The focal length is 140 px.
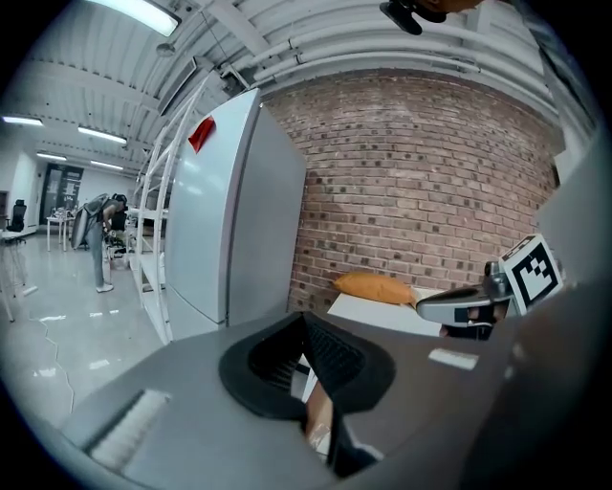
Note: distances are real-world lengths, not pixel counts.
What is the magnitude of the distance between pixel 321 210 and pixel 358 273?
440mm

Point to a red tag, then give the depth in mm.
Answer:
(201,133), 430 mm

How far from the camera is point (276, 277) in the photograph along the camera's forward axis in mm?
728

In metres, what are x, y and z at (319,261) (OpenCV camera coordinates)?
(0.103, 0.118, 0.886)

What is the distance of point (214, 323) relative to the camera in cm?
39.8

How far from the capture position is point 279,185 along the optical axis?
0.622 m

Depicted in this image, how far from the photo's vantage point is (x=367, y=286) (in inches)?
24.26

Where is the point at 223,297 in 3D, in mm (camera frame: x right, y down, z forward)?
(-255, 174, 409)

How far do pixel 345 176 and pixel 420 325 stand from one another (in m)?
0.848

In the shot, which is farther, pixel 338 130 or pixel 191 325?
pixel 338 130

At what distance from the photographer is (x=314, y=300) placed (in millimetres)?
898

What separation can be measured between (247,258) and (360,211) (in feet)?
2.128

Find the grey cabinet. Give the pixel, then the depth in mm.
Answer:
(239, 221), 446 mm

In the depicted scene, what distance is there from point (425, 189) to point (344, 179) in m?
0.474

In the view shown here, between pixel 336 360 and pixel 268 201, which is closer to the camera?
pixel 336 360

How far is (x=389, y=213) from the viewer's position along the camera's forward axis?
28.49 inches

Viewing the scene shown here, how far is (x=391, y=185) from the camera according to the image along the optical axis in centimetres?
71.5

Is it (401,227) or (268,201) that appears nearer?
(268,201)

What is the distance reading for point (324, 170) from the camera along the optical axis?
87.9 centimetres
